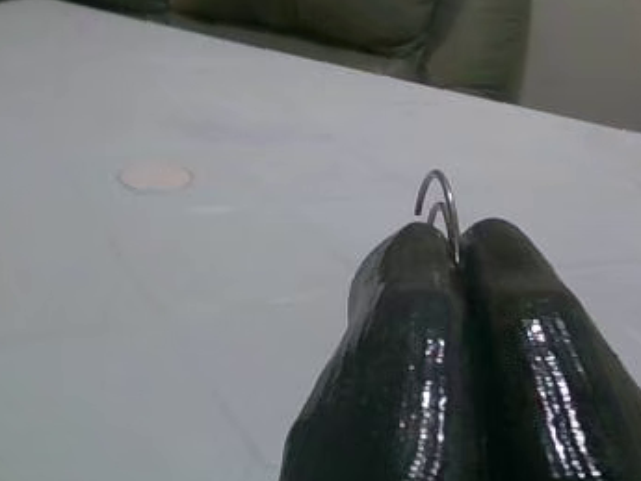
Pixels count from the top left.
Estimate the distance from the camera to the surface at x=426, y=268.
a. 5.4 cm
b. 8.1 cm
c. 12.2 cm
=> b. 8.1 cm
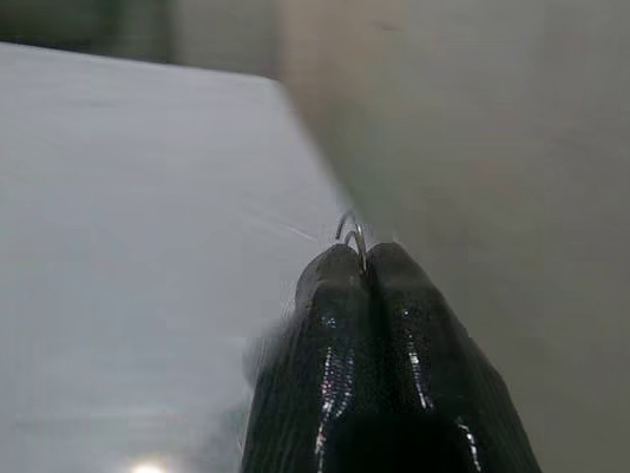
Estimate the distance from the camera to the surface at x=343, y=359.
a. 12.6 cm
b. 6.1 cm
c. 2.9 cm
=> b. 6.1 cm
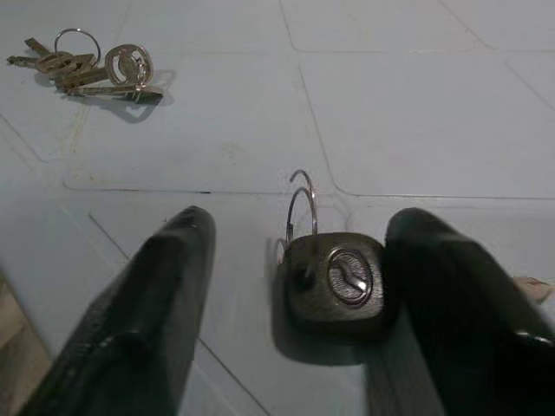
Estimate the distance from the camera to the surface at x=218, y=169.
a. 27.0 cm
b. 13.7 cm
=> b. 13.7 cm
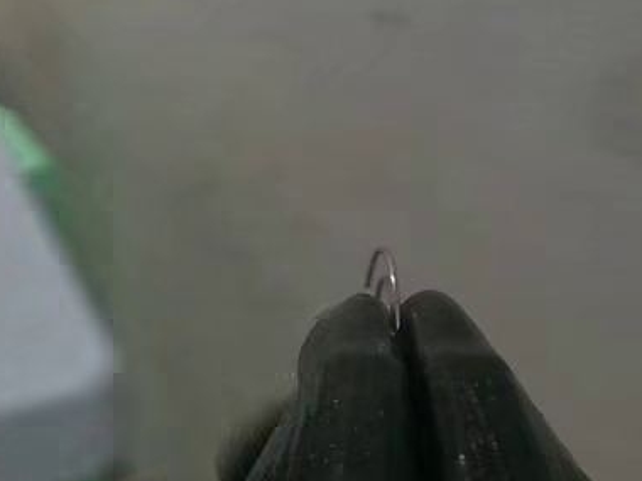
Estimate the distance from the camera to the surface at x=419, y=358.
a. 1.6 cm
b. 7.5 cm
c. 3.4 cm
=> b. 7.5 cm
